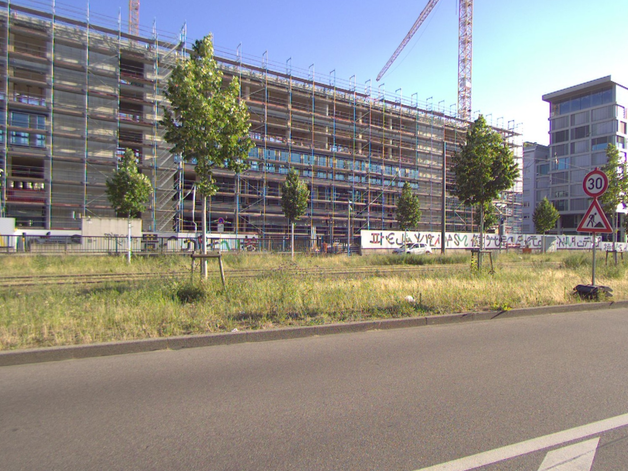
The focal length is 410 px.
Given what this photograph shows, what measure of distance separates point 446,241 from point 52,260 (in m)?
46.1

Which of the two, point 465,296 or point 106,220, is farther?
point 106,220

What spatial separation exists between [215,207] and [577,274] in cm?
3881

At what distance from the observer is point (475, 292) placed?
8.89 meters

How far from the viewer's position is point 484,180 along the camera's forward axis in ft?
46.7

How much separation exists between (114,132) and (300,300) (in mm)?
38705

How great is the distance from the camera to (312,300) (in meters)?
8.09

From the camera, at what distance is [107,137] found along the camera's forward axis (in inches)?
1532

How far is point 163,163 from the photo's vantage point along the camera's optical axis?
43.1 m

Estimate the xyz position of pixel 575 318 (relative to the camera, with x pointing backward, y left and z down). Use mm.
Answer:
(-7094, -4625, 1415)

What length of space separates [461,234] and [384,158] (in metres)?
14.7

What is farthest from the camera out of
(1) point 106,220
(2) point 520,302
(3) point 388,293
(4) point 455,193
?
(1) point 106,220

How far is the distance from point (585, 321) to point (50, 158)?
43109 mm

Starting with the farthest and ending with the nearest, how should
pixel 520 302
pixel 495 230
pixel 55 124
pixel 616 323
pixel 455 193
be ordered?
pixel 495 230 > pixel 55 124 > pixel 455 193 > pixel 520 302 > pixel 616 323

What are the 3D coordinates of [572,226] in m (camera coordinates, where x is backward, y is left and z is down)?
(-9.43, -6.10, -0.21)

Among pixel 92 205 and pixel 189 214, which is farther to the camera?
pixel 189 214

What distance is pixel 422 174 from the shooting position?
6190cm

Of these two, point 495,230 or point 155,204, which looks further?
point 495,230

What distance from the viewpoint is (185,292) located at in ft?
29.7

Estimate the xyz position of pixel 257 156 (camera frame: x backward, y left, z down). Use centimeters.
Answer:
(-4641, 631, -854)

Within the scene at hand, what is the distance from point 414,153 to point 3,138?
48804 millimetres

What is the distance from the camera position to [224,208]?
46485 mm

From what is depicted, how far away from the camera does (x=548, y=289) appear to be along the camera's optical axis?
9.08 metres
